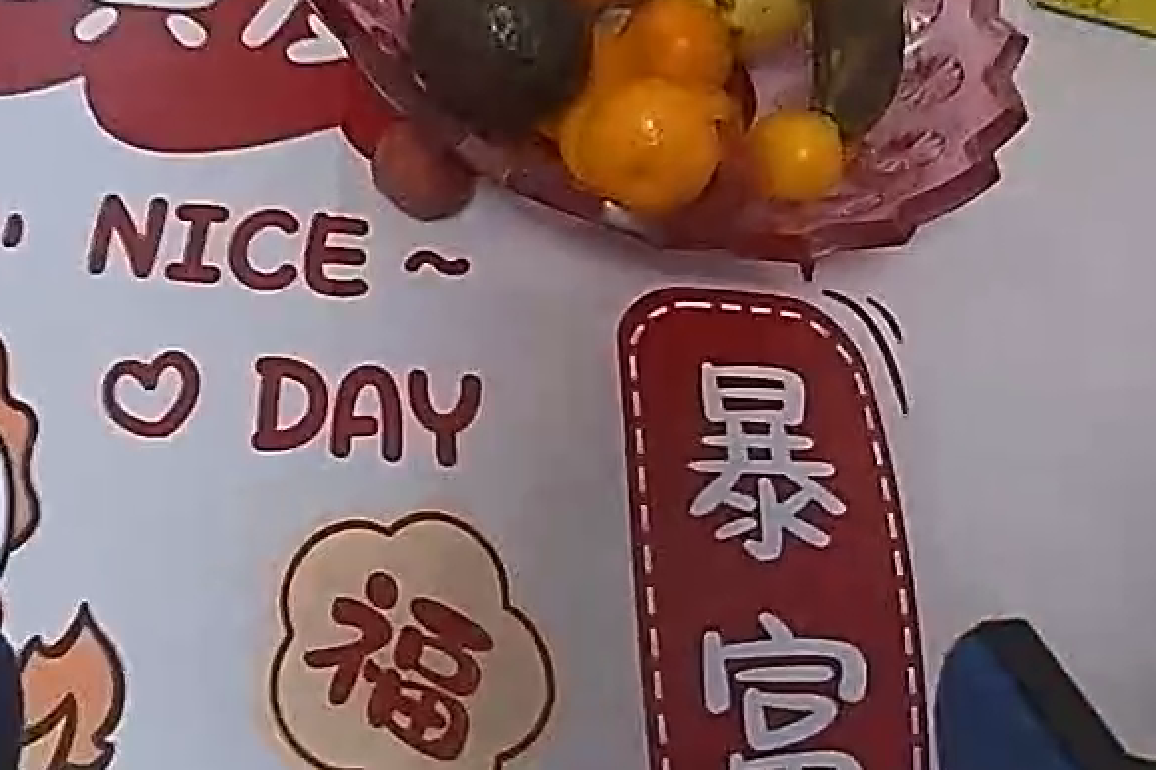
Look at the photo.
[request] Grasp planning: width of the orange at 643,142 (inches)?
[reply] 1.8 in
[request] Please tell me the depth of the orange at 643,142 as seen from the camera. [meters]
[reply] 0.347 m
